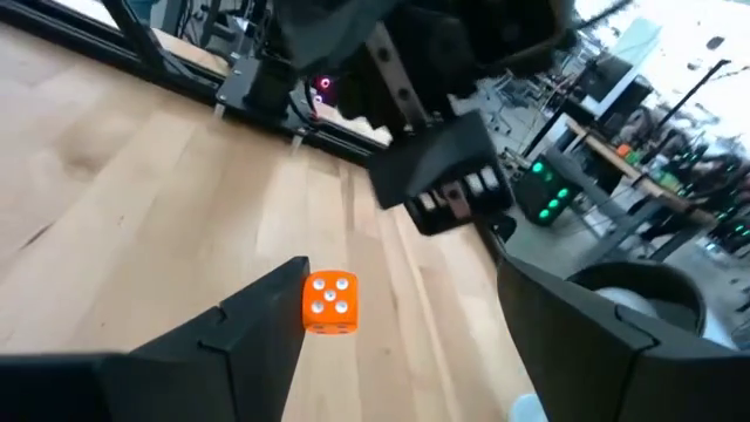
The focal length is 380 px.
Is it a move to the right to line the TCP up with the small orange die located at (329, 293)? no
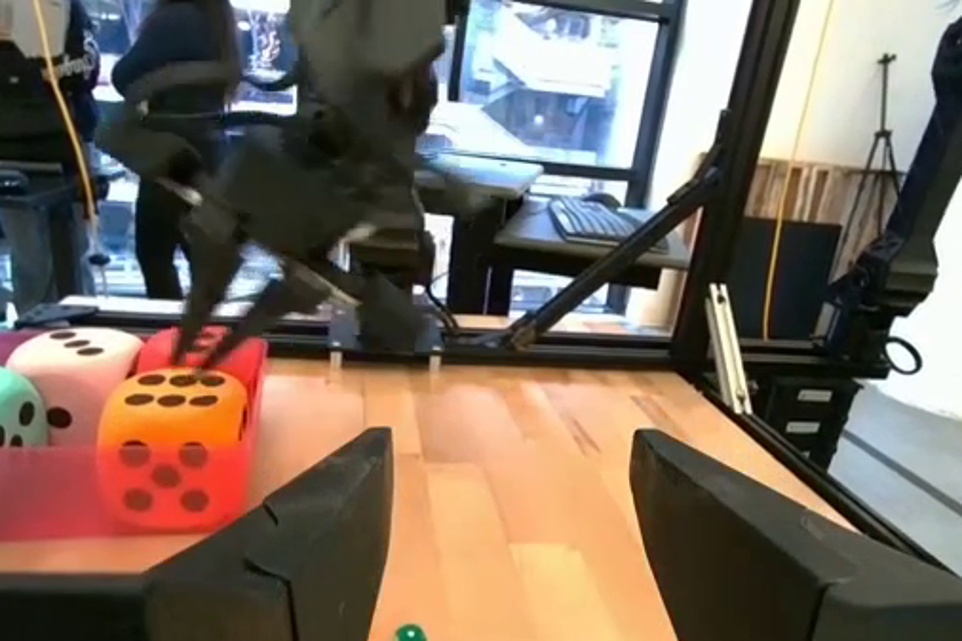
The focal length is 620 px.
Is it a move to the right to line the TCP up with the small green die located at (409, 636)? no
